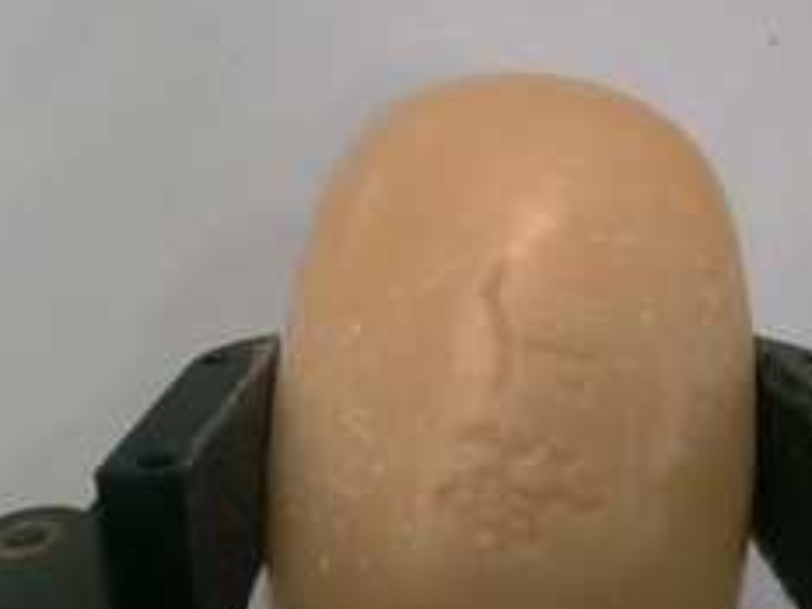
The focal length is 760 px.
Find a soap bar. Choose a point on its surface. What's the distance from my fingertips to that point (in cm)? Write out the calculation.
Where the fingertips would meet: at (492, 377), depth ≈ 10.8 cm
Soap bar: at (512, 453), depth ≈ 7.9 cm
Forward = object depth - fingertip depth = 7.9 - 10.8 = -2.9 cm
Right of the fingertips ≈ 0.1 cm
Down from the fingertips ≈ 0.9 cm
Total distance = √(forward² + right² + down²) = √((-2.9)² + 0.1² + 0.9²) = 3.0 cm
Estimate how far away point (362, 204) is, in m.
0.09
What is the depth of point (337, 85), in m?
0.14
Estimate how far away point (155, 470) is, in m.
0.07
